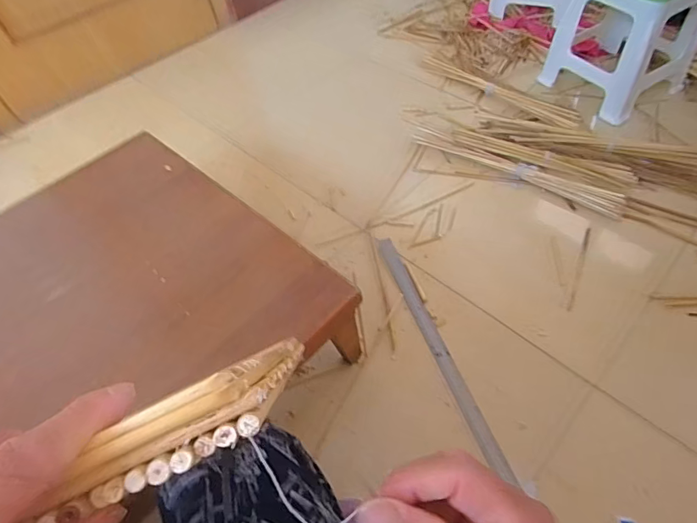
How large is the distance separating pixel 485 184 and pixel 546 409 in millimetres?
610

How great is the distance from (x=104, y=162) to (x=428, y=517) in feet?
3.243

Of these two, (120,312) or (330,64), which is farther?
(330,64)

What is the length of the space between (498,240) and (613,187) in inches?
12.91

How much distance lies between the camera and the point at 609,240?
3.279ft

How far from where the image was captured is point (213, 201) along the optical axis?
2.790ft

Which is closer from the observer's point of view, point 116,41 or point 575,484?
point 575,484

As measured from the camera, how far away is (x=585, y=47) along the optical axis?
146.4 centimetres

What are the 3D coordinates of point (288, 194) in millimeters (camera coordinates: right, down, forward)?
(-163, -183, 1215)

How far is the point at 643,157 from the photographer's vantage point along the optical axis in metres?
1.075

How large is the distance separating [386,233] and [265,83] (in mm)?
825

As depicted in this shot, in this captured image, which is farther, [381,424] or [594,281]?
[594,281]

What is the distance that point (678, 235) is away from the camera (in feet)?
3.217

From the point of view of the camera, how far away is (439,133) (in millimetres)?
1264

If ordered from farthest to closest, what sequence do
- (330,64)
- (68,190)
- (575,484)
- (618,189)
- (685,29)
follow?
(330,64) > (685,29) > (618,189) > (68,190) > (575,484)

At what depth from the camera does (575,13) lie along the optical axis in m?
1.197

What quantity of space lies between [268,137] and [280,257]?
2.420ft

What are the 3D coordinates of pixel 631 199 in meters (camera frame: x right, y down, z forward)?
(0.704, -0.155, 1.043)

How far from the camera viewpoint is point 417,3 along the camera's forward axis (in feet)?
6.049

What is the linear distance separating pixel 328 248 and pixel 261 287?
0.362m

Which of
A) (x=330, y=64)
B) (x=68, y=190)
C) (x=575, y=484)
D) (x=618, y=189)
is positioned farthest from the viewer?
(x=330, y=64)

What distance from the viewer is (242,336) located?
707 millimetres

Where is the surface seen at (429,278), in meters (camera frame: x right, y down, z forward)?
(0.184, 0.038, 0.981)
